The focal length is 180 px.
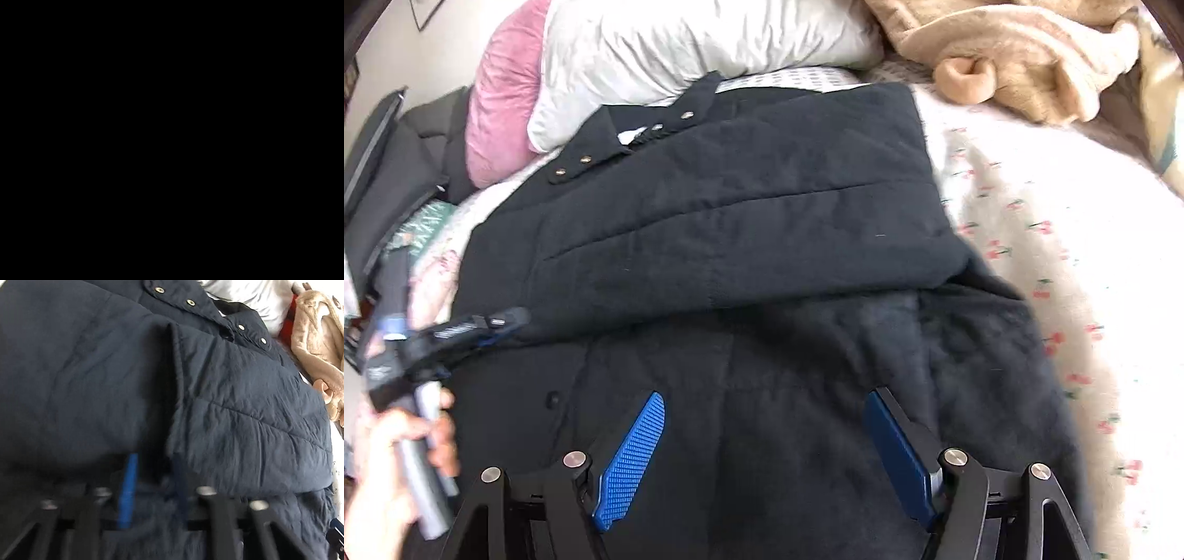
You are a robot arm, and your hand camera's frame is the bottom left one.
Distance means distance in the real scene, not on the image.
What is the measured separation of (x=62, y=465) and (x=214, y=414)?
0.125m

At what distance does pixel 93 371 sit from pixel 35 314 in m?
0.083

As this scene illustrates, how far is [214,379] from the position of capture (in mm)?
166

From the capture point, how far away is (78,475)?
0.326 ft

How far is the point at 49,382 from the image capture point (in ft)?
0.323

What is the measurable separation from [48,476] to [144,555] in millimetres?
83

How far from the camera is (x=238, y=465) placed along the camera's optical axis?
145 mm

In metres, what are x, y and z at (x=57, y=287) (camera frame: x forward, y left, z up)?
(0.117, 0.116, 0.139)

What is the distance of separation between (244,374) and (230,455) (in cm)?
9.5

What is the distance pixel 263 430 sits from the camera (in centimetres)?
17.0

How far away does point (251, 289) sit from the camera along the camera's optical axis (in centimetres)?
40.3

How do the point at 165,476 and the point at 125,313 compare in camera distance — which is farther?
the point at 125,313

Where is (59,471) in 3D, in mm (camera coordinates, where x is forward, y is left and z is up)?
(94, 71, -34)

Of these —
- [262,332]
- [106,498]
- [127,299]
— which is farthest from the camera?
[262,332]

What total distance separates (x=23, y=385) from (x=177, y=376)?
11.9 centimetres

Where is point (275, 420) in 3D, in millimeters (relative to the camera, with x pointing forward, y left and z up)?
(185, -123, -2)

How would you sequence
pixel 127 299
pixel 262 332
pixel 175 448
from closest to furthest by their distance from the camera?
1. pixel 175 448
2. pixel 127 299
3. pixel 262 332

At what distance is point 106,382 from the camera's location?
12.3 cm

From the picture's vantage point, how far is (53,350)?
10.7 centimetres

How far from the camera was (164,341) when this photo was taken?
0.169 m

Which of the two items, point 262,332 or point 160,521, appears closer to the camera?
point 160,521

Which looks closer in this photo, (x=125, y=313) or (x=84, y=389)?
(x=84, y=389)

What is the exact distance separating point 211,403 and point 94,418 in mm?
98
